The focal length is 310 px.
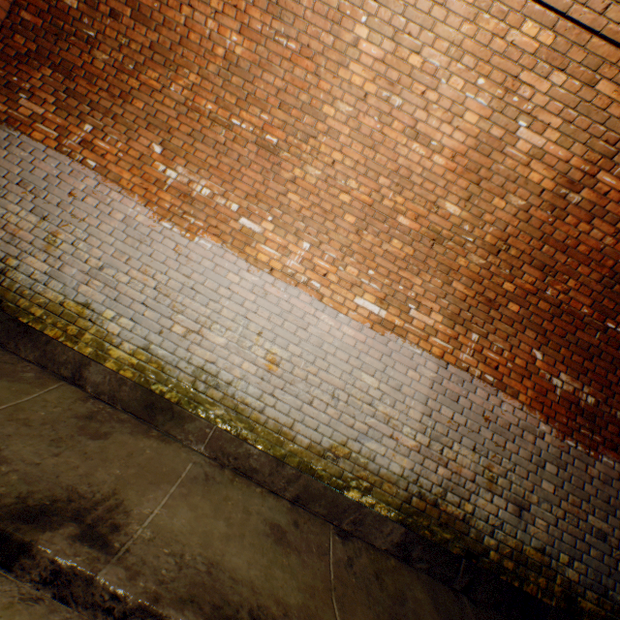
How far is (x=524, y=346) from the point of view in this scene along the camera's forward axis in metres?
3.60

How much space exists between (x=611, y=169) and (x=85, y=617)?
5119 millimetres

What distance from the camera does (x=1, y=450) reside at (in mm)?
1720

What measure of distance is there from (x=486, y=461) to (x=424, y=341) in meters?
1.34

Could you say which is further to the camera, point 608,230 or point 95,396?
point 608,230

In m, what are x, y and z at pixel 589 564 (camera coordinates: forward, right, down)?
(3.04, 2.74, 2.49)

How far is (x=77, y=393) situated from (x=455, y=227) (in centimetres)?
410

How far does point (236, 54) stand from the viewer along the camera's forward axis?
137 inches

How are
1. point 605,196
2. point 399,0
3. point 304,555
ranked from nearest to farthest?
point 304,555
point 399,0
point 605,196

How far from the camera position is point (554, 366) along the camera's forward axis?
3.59 meters

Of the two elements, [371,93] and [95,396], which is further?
[371,93]

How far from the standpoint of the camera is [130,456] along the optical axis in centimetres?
223

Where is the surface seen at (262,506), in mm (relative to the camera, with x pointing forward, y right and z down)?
(2406, -372, 1523)

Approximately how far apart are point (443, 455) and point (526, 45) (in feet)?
12.9

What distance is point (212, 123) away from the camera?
143 inches

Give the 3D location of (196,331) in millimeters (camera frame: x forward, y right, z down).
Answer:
(3076, -1130, 216)

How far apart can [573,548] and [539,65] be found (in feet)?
15.2

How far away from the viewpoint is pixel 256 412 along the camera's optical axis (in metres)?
2.95

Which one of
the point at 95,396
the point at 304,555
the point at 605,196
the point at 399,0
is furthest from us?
the point at 605,196

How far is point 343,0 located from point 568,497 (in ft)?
18.0

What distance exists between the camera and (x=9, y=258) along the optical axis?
299 cm

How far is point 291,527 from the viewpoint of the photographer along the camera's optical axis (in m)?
2.36

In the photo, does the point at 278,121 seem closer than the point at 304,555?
No
